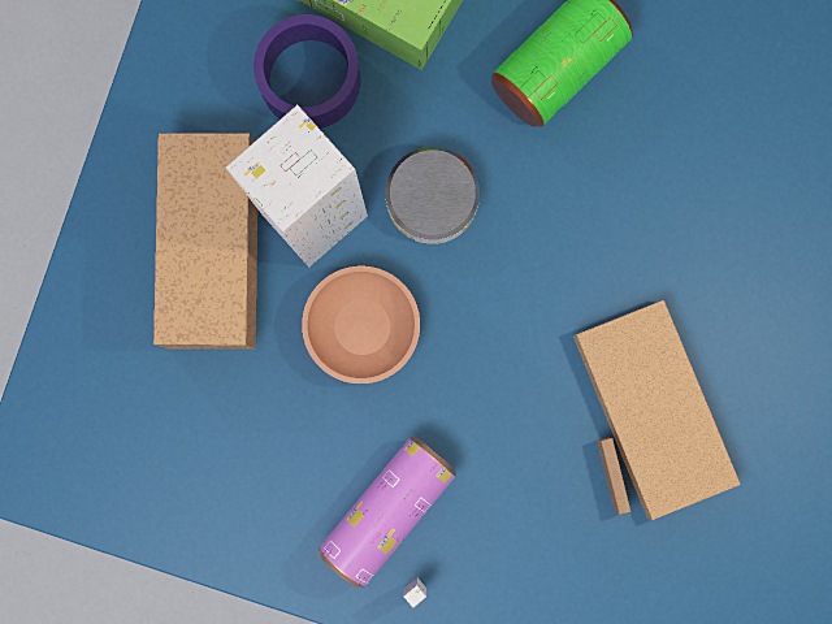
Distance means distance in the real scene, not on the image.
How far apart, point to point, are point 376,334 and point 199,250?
0.18 m.
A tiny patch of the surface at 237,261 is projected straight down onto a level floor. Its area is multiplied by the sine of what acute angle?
90°.
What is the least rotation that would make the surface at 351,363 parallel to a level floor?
41°.
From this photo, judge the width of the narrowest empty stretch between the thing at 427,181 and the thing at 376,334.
0.04 m.
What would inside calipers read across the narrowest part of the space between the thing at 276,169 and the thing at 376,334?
0.02 m.
